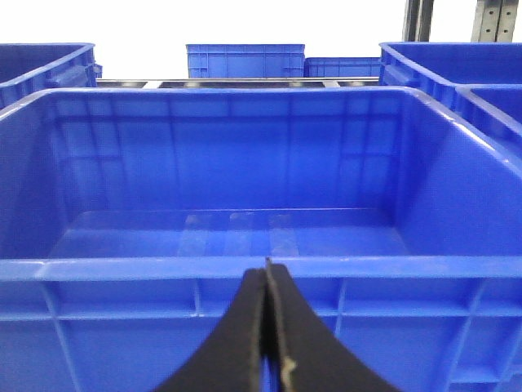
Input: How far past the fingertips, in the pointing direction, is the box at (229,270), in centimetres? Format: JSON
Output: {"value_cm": 6.0}
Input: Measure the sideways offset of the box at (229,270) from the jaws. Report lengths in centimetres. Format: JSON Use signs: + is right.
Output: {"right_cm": -1.7}
